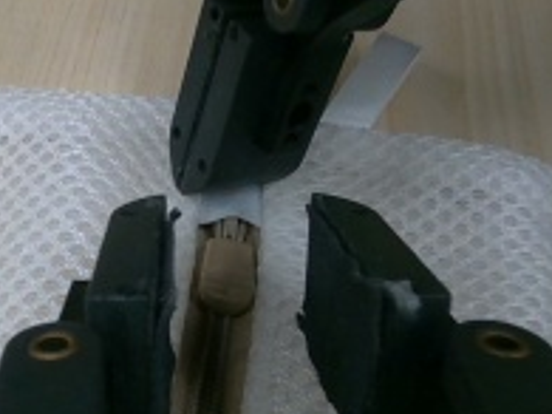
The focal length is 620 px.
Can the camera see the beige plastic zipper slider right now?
yes
